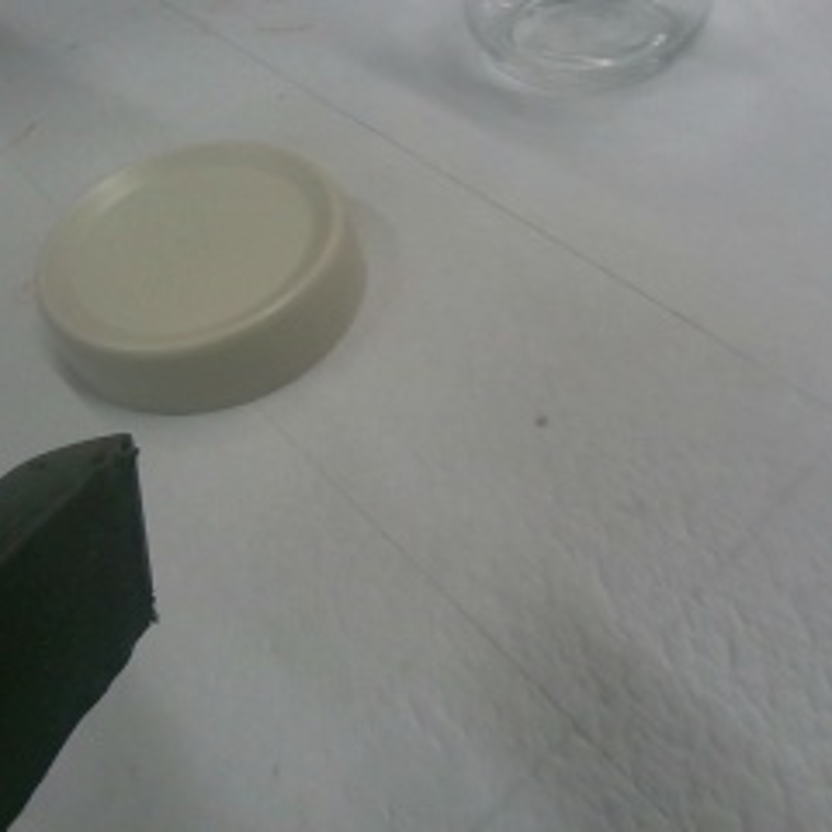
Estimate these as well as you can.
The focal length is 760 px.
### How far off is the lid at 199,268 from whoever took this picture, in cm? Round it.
around 19cm

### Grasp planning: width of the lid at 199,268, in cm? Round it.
around 8cm

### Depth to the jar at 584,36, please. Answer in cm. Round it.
around 27cm

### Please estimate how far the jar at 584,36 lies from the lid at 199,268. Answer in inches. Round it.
around 7in

